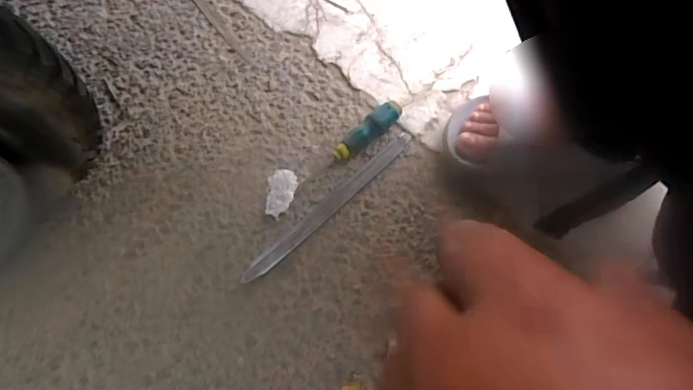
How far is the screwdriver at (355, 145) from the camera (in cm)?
56.2
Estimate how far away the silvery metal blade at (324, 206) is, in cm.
54.4
